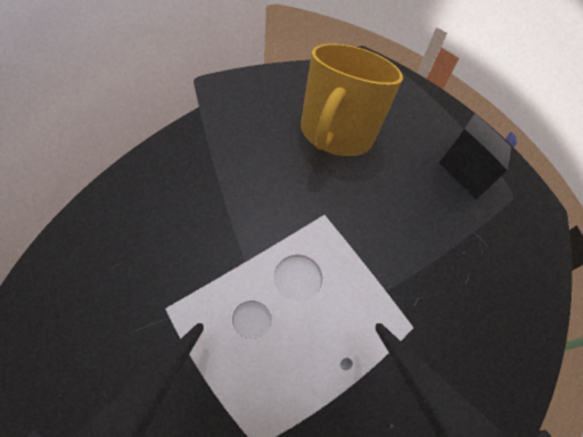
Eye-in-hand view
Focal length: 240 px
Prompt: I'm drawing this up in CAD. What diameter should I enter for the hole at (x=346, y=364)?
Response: 0.9 cm

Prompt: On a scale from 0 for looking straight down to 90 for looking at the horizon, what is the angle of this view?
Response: 29 degrees

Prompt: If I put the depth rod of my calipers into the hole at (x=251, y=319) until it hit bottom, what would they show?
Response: 0.7 cm

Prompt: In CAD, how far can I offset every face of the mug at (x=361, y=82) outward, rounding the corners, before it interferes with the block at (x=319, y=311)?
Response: 6.2 cm

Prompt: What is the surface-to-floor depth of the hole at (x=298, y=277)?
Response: 0.5 cm

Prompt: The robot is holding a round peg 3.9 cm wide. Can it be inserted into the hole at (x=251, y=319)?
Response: No

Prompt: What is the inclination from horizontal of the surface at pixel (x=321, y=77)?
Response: 90 degrees

